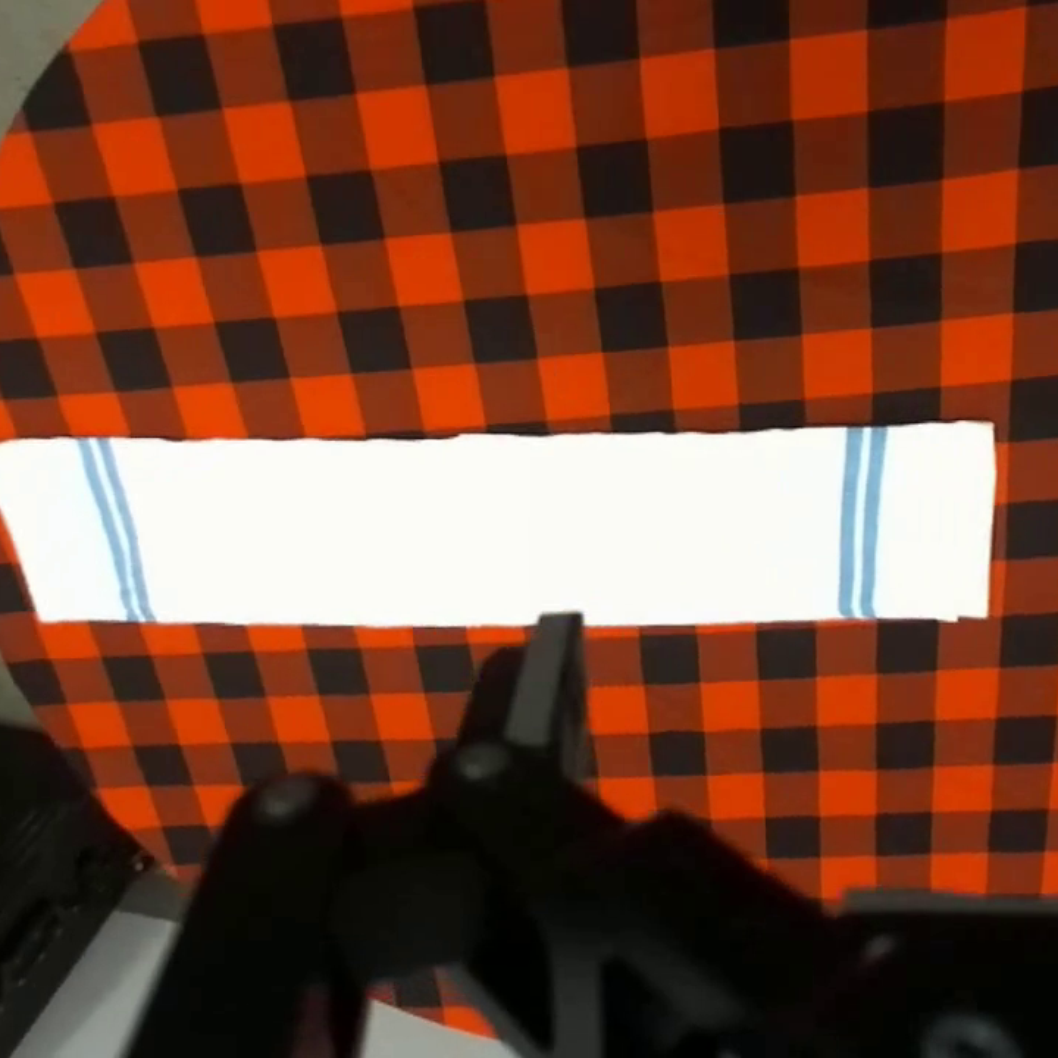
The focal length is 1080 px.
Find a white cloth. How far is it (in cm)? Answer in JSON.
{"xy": [494, 531], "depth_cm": 72.0}
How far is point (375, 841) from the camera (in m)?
0.110
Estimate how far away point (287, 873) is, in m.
0.098
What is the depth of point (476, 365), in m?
0.670
